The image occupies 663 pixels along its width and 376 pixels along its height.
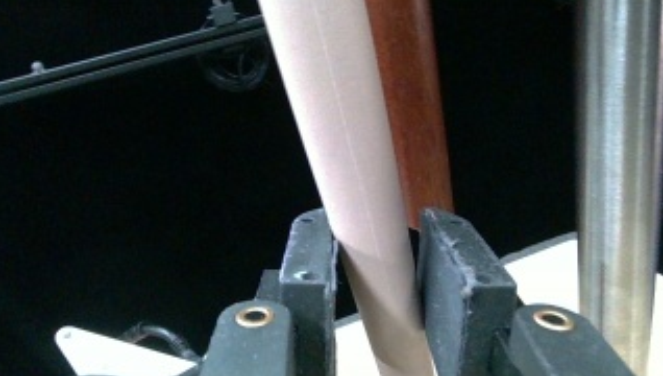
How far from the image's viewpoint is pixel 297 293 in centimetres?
7.4

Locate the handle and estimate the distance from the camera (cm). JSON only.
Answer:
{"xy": [365, 220], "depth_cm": 8.6}

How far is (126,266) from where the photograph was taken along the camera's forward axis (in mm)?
1086

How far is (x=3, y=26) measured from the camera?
866mm

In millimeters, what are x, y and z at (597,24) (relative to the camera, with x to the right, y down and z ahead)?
(58, -35, 99)

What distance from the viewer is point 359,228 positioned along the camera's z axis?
8.7 cm

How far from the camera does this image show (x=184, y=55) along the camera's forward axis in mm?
894

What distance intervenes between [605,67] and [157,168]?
1.027 metres

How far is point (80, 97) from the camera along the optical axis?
3.071 ft

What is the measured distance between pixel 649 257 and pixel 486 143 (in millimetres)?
1151

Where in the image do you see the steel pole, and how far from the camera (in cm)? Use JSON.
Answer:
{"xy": [618, 149], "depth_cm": 10.1}

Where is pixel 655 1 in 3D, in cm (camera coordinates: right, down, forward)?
(6.6, -3.8, 9.4)

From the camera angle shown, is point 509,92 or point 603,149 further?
point 509,92

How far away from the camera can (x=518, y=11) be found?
1103mm

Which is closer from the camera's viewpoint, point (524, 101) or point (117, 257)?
point (117, 257)

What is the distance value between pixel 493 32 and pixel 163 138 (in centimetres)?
81.0

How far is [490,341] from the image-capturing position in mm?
75

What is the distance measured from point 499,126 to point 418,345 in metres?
1.187

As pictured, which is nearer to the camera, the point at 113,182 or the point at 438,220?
the point at 438,220
